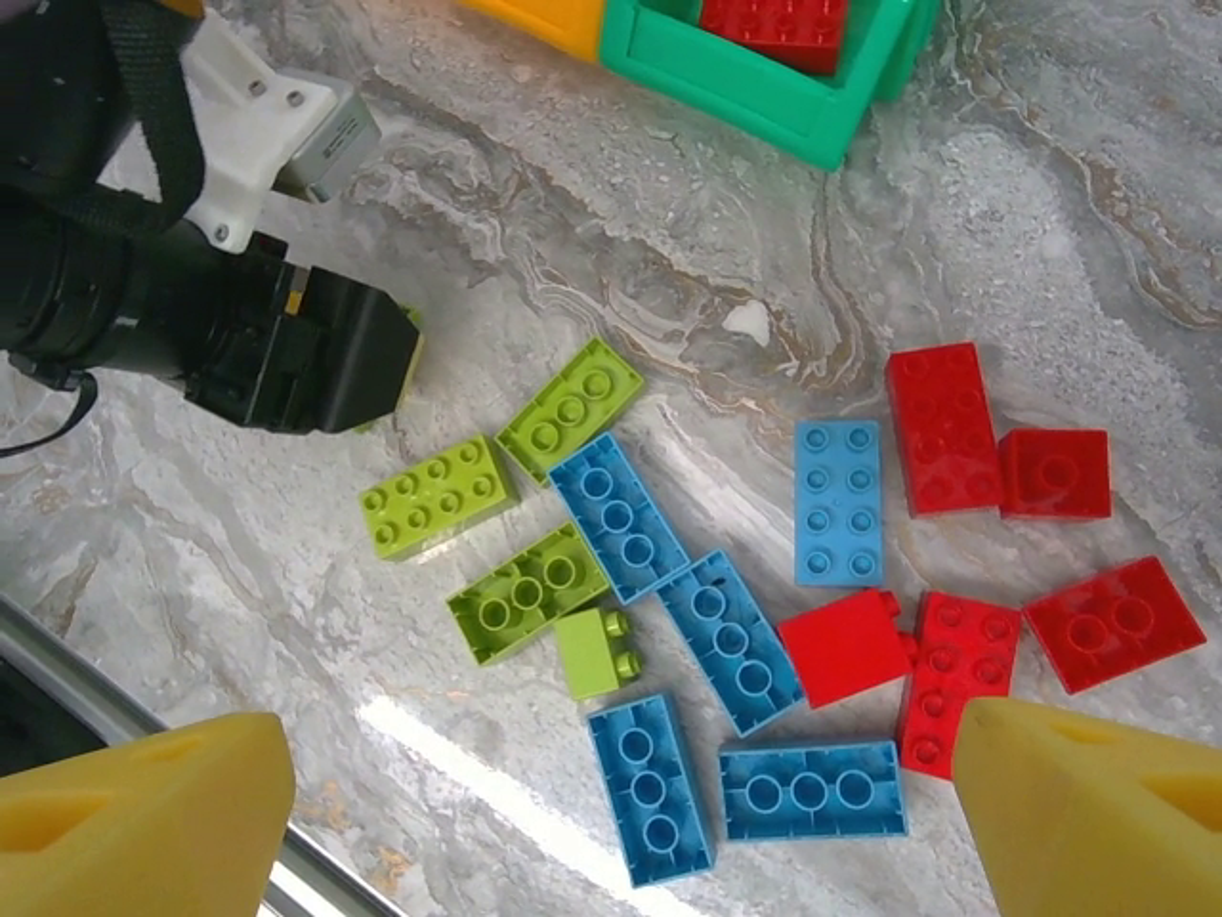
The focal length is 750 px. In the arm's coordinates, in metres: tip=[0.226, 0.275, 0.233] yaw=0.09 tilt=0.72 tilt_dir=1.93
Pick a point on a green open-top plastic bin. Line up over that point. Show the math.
Green open-top plastic bin: pixel (655, 46)
Where the gripper would land: (739, 675)
Offset right in the image: about -0.018 m
Offset up in the image: about 0.258 m
Image right, in the arm's axes = (cos(yaw), sin(yaw)) = (cos(0.09), sin(0.09)) = (0.996, 0.090)
Image up, in the arm's axes = (-sin(yaw), cos(yaw)) = (-0.090, 0.996)
Move = offset right * image right + offset up * image up = -0.018 * (0.996, 0.090) + 0.258 * (-0.090, 0.996) = (-0.041, 0.255) m
New position = tip + move = (0.226, 0.275) + (-0.041, 0.255) = (0.185, 0.530) m
Distance to move = sqrt((-0.041)^2 + 0.255^2) = 0.258 m
Lined up already (within 0.02 m)? 0.258 >= 0.02, so no
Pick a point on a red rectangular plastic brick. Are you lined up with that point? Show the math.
Red rectangular plastic brick: pixel (1117, 621)
Where the gripper would land: (739, 675)
Offset right in the image: about 0.130 m
Offset up in the image: about 0.016 m
Image right, in the arm's axes = (cos(yaw), sin(yaw)) = (cos(0.09), sin(0.09)) = (0.996, 0.090)
Image up, in the arm's axes = (-sin(yaw), cos(yaw)) = (-0.090, 0.996)
Move = offset right * image right + offset up * image up = 0.130 * (0.996, 0.090) + 0.016 * (-0.090, 0.996) = (0.128, 0.028) m
New position = tip + move = (0.226, 0.275) + (0.128, 0.028) = (0.354, 0.303) m
Distance to move = sqrt(0.128^2 + 0.028^2) = 0.131 m
Lined up (within 0.02 m)? 0.131 >= 0.02, so no
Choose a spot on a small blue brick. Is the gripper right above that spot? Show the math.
Small blue brick: pixel (638, 744)
Where the gripper would land: (739, 675)
Offset right in the image: about -0.040 m
Offset up in the image: about -0.024 m
Image right, in the arm's axes = (cos(yaw), sin(yaw)) = (cos(0.09), sin(0.09)) = (0.996, 0.090)
Image up, in the arm's axes = (-sin(yaw), cos(yaw)) = (-0.090, 0.996)
Move = offset right * image right + offset up * image up = -0.040 * (0.996, 0.090) + (-0.024) * (-0.090, 0.996) = (-0.038, -0.028) m
New position = tip + move = (0.226, 0.275) + (-0.038, -0.028) = (0.188, 0.247) m
Distance to move = sqrt((-0.038)^2 + (-0.028)^2) = 0.047 m
Lined up (within 0.02 m)? 0.047 >= 0.02, so no
